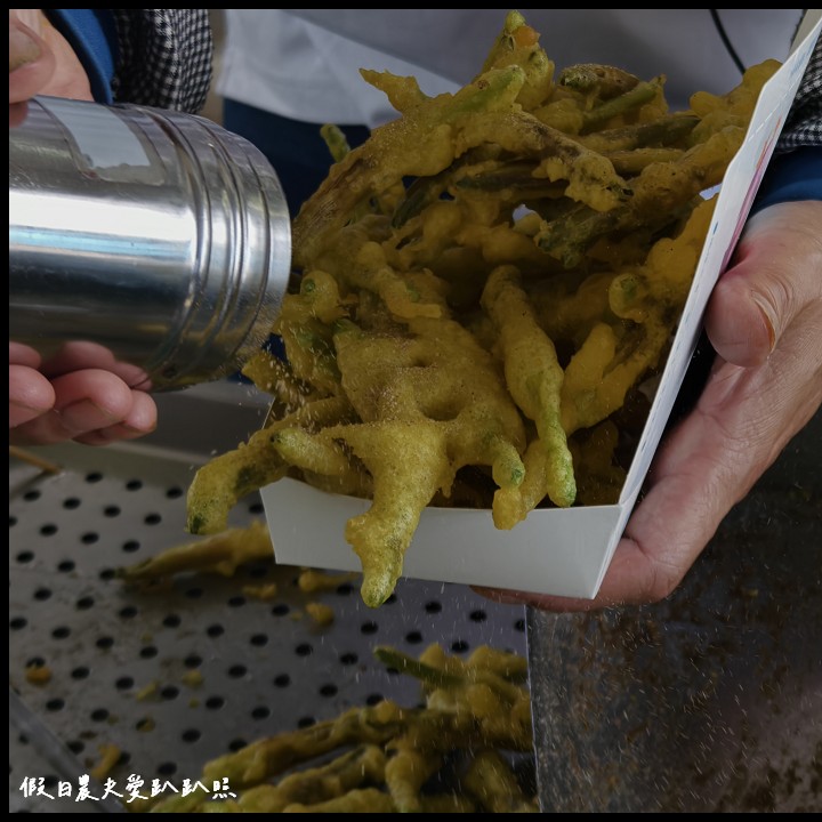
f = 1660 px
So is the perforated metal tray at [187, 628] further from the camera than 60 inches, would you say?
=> no
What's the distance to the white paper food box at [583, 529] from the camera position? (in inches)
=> 17
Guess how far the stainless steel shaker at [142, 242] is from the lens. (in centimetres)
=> 40
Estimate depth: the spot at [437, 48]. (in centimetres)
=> 66
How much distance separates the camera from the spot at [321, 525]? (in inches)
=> 18
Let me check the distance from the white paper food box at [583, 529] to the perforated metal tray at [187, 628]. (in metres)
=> 0.21
